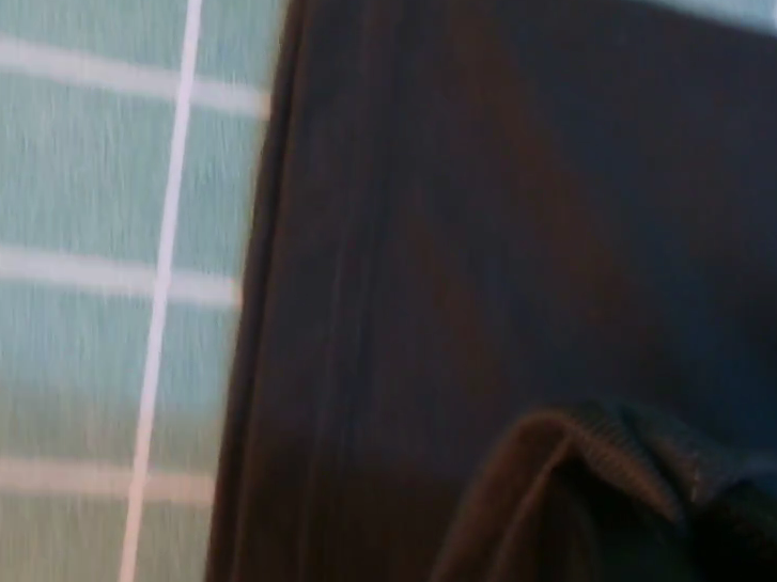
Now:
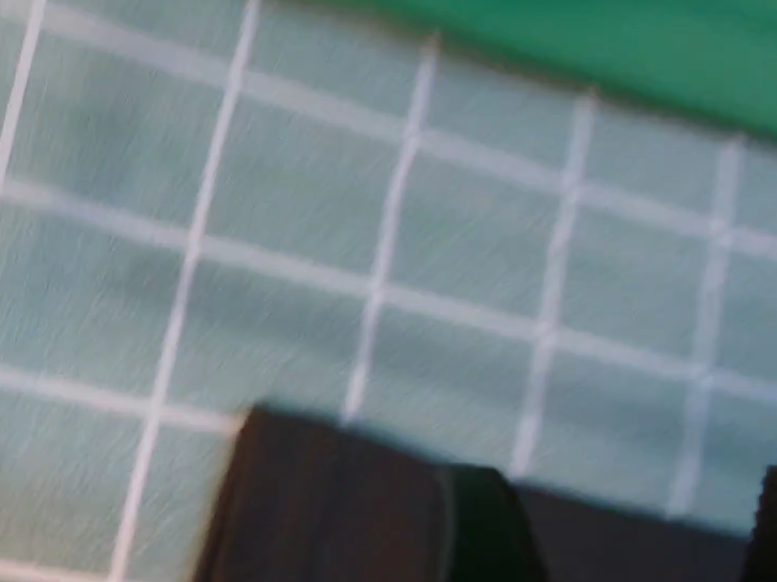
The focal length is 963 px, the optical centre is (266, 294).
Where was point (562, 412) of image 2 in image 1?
out of view
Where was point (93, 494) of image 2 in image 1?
[154, 10]
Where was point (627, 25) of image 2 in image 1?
out of view
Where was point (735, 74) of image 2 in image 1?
out of view
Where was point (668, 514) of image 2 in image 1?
[773, 40]
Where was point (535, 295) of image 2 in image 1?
out of view
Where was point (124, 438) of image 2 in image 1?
out of view
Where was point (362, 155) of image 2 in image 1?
out of view
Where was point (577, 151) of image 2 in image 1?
out of view
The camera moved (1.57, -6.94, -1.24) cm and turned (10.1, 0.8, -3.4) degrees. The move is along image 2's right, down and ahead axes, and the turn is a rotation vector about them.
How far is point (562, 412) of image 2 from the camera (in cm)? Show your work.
Match in image 1: out of view, so can't triangulate
Depth by eye ≈ 24.8 cm
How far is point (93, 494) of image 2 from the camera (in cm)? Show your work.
Match in image 1: (154, 10)
Lens distortion: small
Corrected for the turn = (154, 10) rotated by (-10.1, -0.8, 3.4) degrees = (156, 181)
Parallax in y = 181 - 494 = -313 px
Pixels from centre = 181 - 294 = -113 px
Depth = (focal length × move down - pixels from centre × move ahead) / parallax = (963 × (-6.94) - (-113) × (-1.24)) / (-313) = (-6683.22 - 140.12) / (-313) = -6823.34 / (-313) = 21.8 cm
